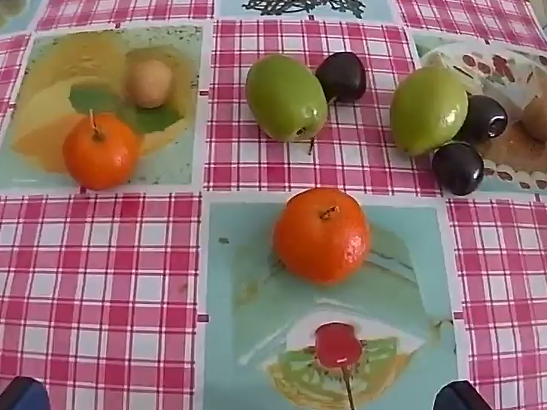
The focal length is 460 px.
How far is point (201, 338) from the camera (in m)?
0.193
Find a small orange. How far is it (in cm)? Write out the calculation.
Location: (323, 236)
Edge pixels: (279, 217), (367, 253)
Size in the image = √((367 - 279)² + (253 - 217)²) = 95 px
Real size ≈ 3.8 cm
Depth = focal length × real size / size in the image = 460 × 3.8 / 95 = 18.4 cm
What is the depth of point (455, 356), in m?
0.186
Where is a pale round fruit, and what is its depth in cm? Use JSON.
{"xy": [147, 83], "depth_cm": 22.1}
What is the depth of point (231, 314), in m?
0.196
